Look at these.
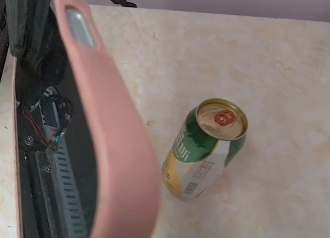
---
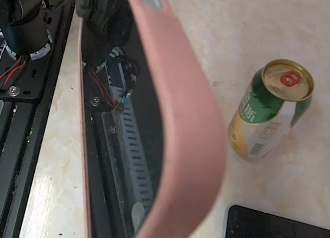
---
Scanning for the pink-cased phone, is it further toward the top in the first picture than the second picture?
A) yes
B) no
B
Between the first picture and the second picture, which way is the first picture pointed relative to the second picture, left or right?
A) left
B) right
B
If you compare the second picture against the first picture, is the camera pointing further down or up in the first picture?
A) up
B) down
A
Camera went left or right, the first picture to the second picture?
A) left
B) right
A
